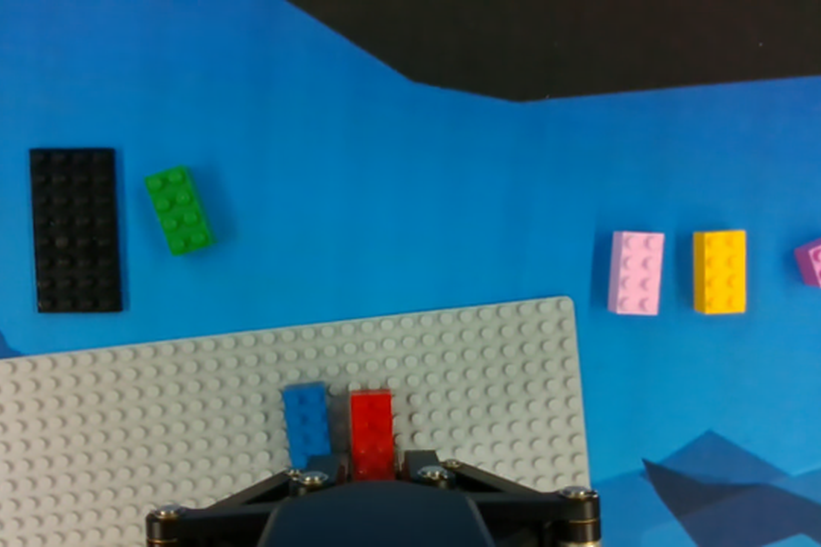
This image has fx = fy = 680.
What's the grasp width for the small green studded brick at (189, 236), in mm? 16 millimeters
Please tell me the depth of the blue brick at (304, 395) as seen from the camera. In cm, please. 27 centimeters
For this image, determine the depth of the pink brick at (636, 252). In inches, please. 11 inches
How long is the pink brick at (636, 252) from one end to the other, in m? 0.03 meters
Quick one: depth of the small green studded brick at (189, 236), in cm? 27 centimeters
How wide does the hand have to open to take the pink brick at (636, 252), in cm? 2 centimeters
